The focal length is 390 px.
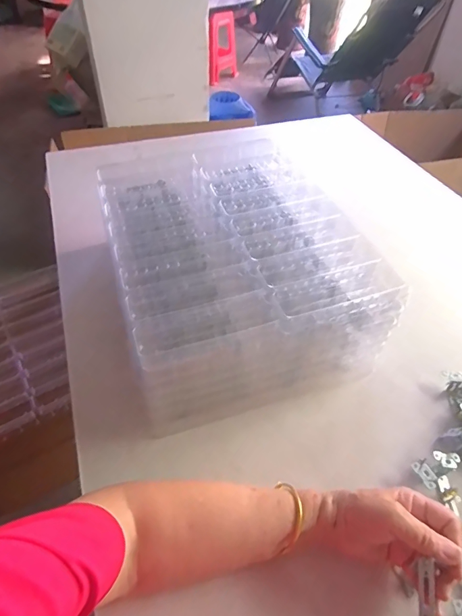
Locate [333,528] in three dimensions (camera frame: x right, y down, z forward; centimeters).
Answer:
(10.4, 22.4, 40.0)

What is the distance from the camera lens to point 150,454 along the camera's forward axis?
0.506 meters

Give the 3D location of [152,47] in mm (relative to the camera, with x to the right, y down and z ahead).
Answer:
(-381, -1272, 1924)

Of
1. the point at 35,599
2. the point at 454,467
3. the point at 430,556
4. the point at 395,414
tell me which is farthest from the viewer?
the point at 395,414

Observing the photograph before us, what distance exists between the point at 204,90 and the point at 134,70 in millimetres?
377

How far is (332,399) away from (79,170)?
83.0cm

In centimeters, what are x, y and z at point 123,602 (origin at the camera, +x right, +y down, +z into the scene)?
(-10.5, 28.8, 38.6)

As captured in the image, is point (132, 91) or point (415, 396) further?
point (132, 91)

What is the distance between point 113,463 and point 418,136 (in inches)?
101.75

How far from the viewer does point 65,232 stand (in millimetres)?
823

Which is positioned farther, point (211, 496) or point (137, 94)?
point (137, 94)

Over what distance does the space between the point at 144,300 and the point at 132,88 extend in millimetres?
1945

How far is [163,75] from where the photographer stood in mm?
2006

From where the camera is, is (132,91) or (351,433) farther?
(132,91)

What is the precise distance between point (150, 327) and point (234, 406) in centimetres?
16.3

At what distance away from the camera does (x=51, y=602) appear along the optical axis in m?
0.262

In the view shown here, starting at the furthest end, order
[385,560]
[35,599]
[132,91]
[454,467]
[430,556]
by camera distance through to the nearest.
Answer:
[132,91], [454,467], [385,560], [430,556], [35,599]

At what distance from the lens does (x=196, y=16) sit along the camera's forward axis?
1850 mm

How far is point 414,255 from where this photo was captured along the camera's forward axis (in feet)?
2.663

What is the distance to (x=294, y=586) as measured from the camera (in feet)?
1.360

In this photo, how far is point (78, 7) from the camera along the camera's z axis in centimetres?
212.2

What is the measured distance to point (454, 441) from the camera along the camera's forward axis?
0.521 metres

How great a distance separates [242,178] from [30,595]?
2.078ft
